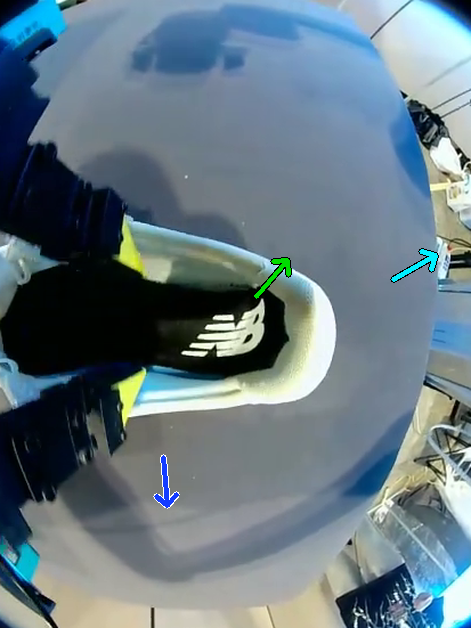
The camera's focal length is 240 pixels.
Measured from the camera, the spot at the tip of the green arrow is 19 cm away.
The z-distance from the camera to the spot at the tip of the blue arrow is 19 cm.
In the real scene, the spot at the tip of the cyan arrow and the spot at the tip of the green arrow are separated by 21 cm, point to point.
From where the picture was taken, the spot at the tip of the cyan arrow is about 22 cm away.
